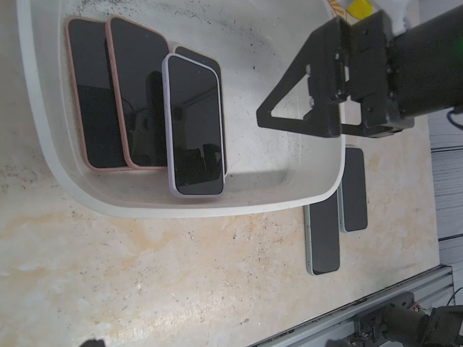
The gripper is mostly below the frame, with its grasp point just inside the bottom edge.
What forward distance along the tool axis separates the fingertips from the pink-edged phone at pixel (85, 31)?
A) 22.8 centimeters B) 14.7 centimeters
A)
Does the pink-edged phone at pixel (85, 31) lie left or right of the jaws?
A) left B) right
A)
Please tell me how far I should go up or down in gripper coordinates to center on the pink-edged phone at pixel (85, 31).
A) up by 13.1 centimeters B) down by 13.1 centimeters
A)
